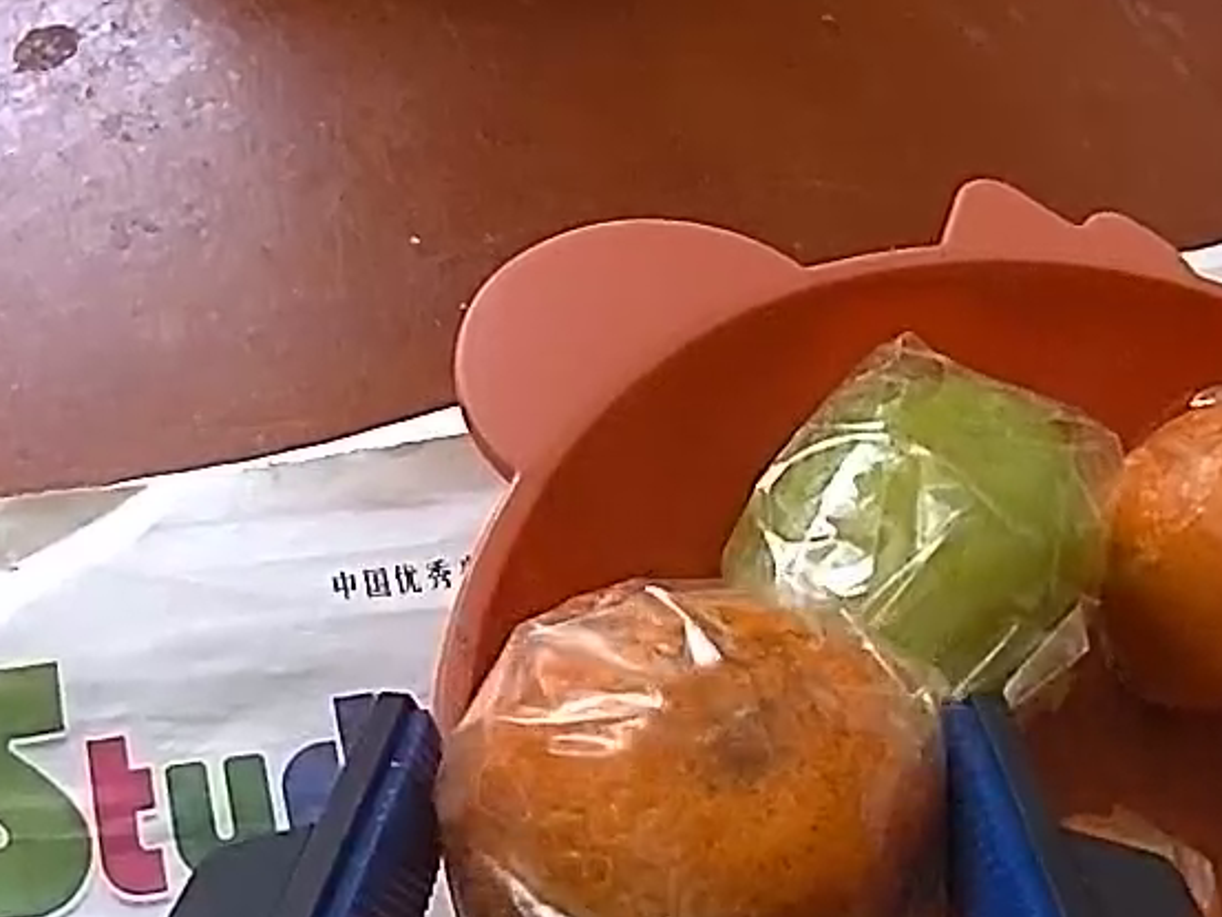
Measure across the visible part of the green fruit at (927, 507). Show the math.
Actual span ≈ 3.6 cm
Edges: (794, 437), (1091, 595)
Span in pixels = sqrt((1091 - 794)^2 + (595 - 437)^2) = 336 px
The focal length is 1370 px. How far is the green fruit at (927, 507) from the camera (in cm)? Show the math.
Depth = focal length * actual span / span in pixels = 1370 * 3.6 / 336 = 14.7 cm
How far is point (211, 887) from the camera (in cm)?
8.9
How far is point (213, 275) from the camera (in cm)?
19.3
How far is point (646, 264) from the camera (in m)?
0.169
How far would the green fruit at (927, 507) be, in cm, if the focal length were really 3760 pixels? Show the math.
Depth = focal length * actual span / span in pixels = 3760 * 3.6 / 336 = 40.3 cm
